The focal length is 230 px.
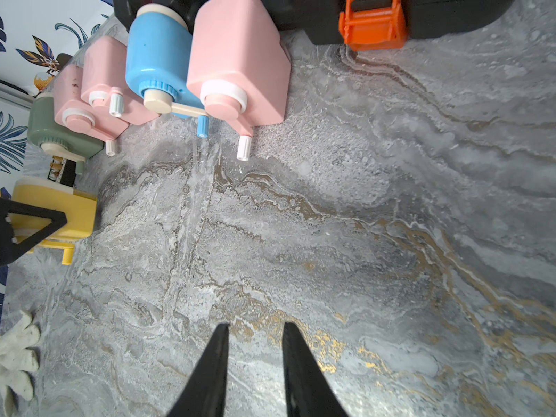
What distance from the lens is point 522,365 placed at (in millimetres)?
134

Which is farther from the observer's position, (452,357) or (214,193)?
(214,193)

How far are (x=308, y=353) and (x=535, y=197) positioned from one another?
0.152 metres

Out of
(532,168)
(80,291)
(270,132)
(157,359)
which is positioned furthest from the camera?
(80,291)

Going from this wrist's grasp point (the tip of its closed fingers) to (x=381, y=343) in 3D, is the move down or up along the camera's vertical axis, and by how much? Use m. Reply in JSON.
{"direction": "down", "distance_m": 0.033}

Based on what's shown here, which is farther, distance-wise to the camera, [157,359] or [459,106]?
[157,359]

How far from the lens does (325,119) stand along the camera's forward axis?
19.9cm

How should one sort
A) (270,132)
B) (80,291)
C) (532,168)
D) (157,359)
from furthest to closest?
(80,291) → (157,359) → (270,132) → (532,168)

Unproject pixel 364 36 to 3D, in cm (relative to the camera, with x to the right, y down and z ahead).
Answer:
(5.7, -10.7, 15.9)

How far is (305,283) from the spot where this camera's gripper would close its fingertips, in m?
0.096

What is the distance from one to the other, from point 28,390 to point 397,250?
1.879 feet

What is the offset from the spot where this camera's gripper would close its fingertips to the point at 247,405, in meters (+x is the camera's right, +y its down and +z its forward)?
(-0.017, 0.102, 0.097)

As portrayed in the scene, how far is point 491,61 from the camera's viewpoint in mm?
156

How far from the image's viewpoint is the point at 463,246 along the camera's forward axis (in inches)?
5.90

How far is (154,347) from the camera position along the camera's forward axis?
0.810ft

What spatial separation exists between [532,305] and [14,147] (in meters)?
1.012

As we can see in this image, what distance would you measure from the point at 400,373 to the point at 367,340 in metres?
0.023

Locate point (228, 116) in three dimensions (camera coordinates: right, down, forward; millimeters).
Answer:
(-39, -66, 177)

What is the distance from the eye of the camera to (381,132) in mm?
178

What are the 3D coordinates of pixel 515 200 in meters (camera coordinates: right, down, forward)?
(0.132, -0.004, 0.143)

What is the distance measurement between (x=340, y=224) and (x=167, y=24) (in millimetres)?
222

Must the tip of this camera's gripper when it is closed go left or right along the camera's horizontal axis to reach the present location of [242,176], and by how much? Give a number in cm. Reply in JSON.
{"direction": "left", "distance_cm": 2.8}

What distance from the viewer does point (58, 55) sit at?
521mm

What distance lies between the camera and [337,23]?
17.7 cm

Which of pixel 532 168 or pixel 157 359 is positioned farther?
pixel 157 359

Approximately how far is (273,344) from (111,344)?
232mm

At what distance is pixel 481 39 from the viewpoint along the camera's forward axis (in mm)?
160
